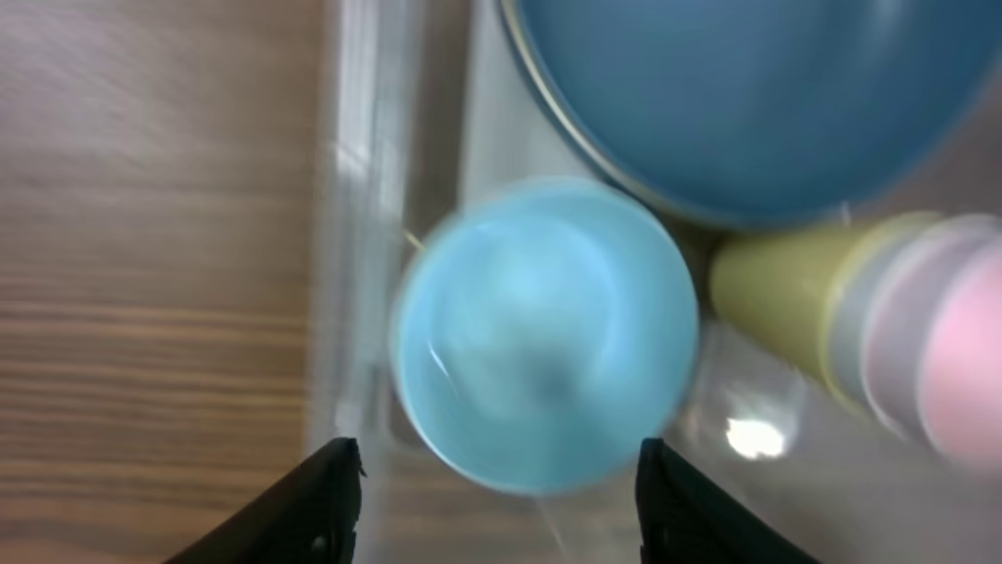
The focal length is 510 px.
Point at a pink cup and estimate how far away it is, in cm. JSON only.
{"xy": [962, 367], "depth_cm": 14.8}
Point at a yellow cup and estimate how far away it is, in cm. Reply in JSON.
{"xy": [780, 273], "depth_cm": 21.3}
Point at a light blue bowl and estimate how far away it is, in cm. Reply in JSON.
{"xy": [544, 337], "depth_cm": 24.3}
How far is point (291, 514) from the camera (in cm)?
6.6
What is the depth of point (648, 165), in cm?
20.6
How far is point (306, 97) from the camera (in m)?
0.215
